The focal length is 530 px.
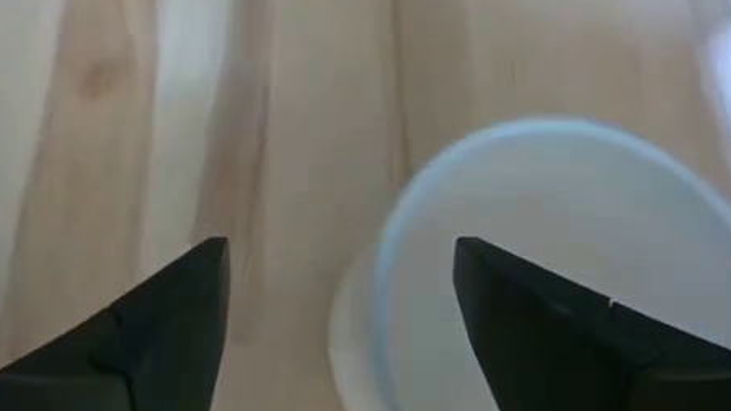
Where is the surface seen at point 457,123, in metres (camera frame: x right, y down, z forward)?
(0.037, -0.034, 0.221)

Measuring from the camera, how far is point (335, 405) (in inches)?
7.05

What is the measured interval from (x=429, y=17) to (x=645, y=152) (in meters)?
0.136

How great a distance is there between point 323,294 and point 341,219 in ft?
0.093

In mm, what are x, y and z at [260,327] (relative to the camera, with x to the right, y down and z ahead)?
(-36, 41, 182)

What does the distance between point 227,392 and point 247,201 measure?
66 millimetres

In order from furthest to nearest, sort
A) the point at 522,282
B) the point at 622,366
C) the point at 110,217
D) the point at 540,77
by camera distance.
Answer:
the point at 540,77, the point at 110,217, the point at 522,282, the point at 622,366

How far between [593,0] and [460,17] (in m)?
0.067

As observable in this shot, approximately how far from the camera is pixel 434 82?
224 mm

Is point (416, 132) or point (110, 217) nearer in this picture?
point (110, 217)

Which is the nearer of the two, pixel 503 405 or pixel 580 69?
pixel 503 405

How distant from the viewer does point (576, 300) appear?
84 millimetres

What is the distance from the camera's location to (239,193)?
0.636ft

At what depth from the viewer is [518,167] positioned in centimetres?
13.0

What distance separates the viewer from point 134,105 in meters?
0.196

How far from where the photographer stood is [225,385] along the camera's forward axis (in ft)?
0.571

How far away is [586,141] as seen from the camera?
123 mm

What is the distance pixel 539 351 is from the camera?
8.4 centimetres

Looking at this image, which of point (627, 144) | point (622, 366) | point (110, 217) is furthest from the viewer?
point (110, 217)

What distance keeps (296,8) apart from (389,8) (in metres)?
0.041

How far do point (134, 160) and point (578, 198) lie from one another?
0.489ft

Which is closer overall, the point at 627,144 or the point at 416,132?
the point at 627,144

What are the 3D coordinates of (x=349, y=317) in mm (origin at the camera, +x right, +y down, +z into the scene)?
(-6, 39, 189)
